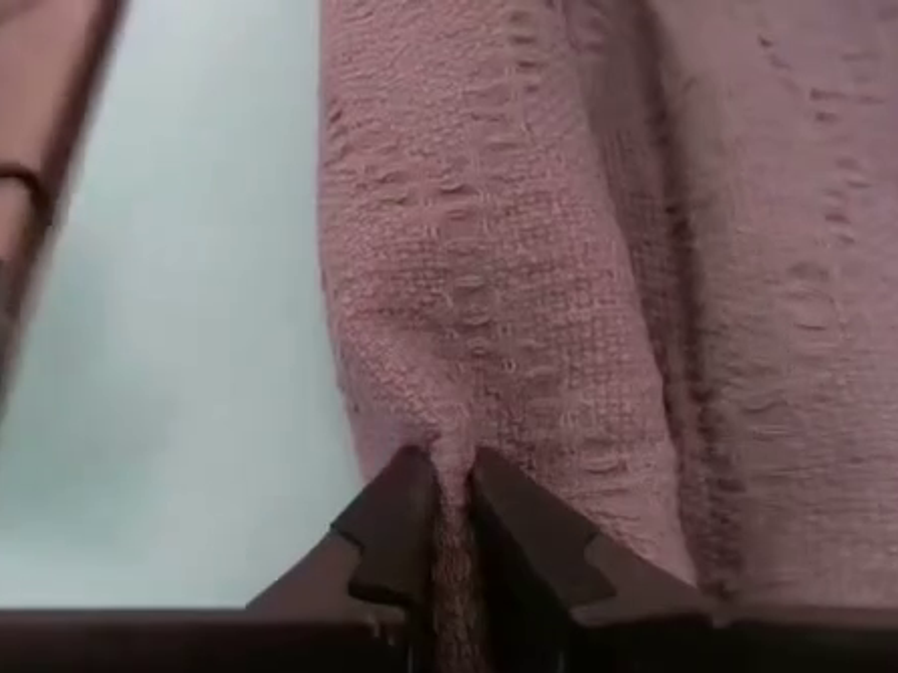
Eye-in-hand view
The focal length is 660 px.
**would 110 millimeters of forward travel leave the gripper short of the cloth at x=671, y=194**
Nope.

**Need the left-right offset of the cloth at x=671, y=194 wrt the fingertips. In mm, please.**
53 to the right

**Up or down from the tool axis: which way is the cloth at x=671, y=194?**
up

